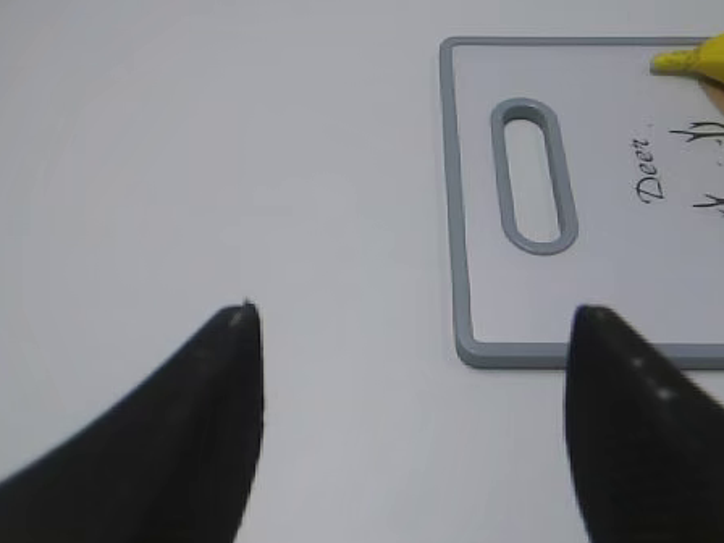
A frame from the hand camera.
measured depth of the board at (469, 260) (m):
0.403
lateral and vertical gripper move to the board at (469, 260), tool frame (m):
0.031 right, 0.119 down
